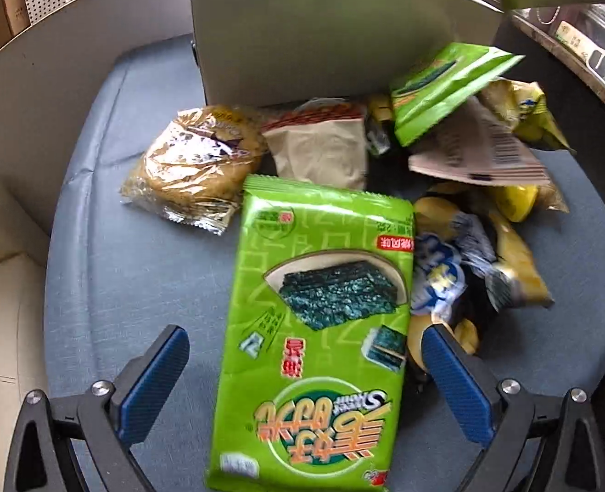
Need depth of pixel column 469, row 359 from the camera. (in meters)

0.080 m.

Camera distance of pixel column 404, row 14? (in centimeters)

15.7 cm.

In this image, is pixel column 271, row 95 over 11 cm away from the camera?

Yes.

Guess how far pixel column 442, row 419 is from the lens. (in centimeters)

11.0 cm.

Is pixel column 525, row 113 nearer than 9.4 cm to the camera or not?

No.

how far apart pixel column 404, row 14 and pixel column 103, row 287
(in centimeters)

28.7 cm.

